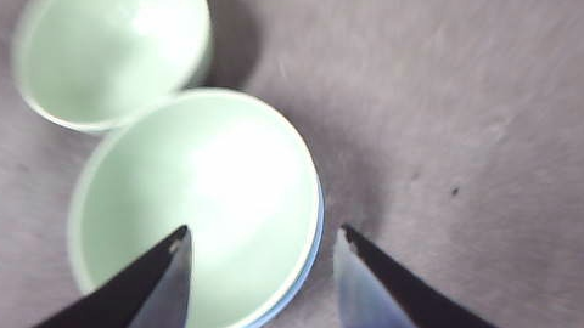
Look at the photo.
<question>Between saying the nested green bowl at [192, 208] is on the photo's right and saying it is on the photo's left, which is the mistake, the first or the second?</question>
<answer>The first.</answer>
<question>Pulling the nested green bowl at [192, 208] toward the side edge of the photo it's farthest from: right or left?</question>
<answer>Right.</answer>
